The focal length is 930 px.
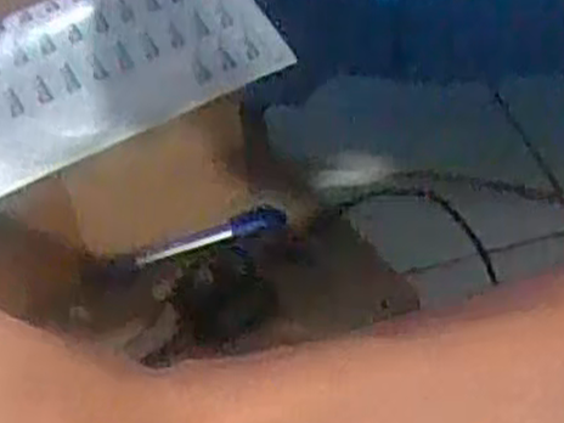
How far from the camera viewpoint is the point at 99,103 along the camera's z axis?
0.456 m

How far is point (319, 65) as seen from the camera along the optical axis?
69.2cm

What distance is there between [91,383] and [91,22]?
28.7 centimetres

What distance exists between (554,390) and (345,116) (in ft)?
1.597

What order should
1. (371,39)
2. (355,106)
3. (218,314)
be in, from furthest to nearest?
(355,106), (371,39), (218,314)

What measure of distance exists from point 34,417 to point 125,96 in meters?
0.264

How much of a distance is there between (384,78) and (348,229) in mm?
137

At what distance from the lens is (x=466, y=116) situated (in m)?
0.740

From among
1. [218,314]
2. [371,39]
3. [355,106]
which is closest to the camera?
[218,314]

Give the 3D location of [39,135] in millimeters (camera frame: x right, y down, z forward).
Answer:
(-114, -36, 445)

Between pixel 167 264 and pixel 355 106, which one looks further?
pixel 355 106

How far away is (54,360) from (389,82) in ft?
1.661

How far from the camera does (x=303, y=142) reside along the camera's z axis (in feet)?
2.540

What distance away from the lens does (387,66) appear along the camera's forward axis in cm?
68.2

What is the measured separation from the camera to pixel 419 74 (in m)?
0.689

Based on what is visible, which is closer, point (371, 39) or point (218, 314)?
point (218, 314)

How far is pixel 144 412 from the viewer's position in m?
0.235

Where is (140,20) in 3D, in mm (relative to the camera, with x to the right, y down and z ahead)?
(-72, -97, 483)

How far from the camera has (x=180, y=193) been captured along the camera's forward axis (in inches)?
25.24

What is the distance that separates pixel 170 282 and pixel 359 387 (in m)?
0.348

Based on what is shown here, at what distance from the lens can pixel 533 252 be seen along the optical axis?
740 millimetres

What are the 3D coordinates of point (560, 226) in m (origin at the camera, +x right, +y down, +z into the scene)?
(0.224, 0.012, 0.740)
